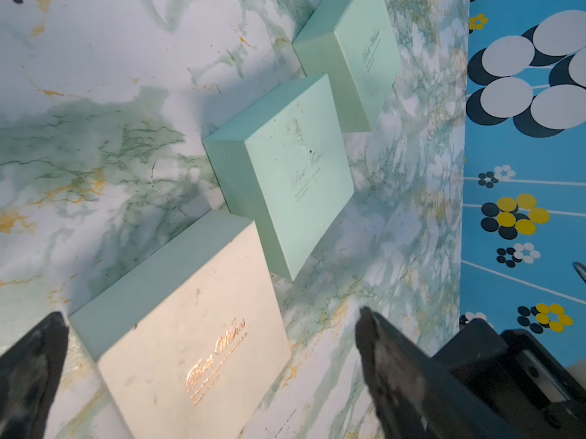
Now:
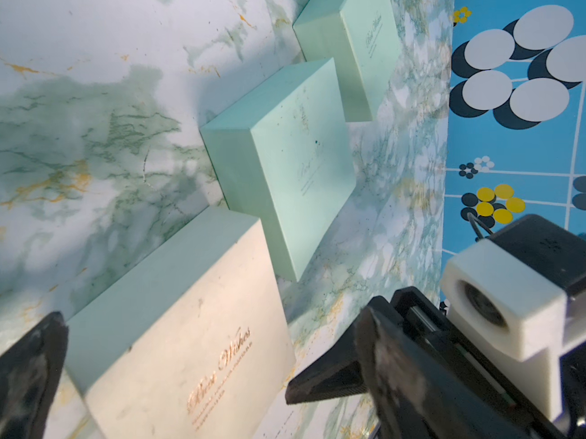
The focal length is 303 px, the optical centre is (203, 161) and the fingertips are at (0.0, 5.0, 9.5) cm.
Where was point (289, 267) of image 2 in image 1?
[284, 267]
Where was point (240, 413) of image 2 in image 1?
[236, 396]
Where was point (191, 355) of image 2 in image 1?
[190, 338]
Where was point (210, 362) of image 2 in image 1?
[207, 346]
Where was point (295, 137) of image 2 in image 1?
[289, 147]
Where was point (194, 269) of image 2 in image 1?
[193, 263]
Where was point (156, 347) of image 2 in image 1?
[158, 328]
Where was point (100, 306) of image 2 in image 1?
[112, 293]
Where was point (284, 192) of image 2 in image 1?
[278, 197]
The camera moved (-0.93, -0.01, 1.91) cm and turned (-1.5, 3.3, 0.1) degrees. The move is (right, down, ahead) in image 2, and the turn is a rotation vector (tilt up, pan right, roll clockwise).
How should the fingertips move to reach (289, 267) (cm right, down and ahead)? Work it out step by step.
Match in image 1: (284, 267)
Lens distortion: small
Corrected for the turn = (284, 267) rotated by (1.5, -3.3, -0.1) degrees = (265, 257)
Disparity in x = 265 - 289 = -24 px
Pixels from centre = 265 - 203 = 62 px
Depth = (focal length * move right - pixels from centre * move ahead) / disparity = (303 * (-0.93) - 62 * 1.91) / (-24) = (-281.79 - 118.42) / (-24) = -400.21 / (-24) = 16.7 cm
Right of the camera: about 4.8 cm
Down from the camera: about 5.5 cm
Offset = (right, down, depth) - fingertips = (4.8, 5.5, 16.7) - (0.0, 5.0, 9.5) = (4.8, 0.5, 7.2) cm
Between the fingers? no
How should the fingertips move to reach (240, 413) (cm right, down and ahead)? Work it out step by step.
Match in image 1: (236, 396)
Lens distortion: small
Corrected for the turn = (236, 396) rotated by (1.5, -3.3, -0.1) degrees = (218, 382)
Disparity in y = 382 - 413 = -31 px
Pixels from centre = 382 - 161 = 221 px
Depth = (focal length * move down - pixels from centre * move ahead) / disparity = (303 * (-0.01) - 221 * 1.91) / (-31) = (-3.03 - 422.11) / (-31) = -425.14 / (-31) = 13.7 cm
Right of the camera: about 1.7 cm
Down from the camera: about 10.7 cm
Offset = (right, down, depth) - fingertips = (1.7, 10.7, 13.7) - (0.0, 5.0, 9.5) = (1.7, 5.7, 4.2) cm
Between the fingers? no
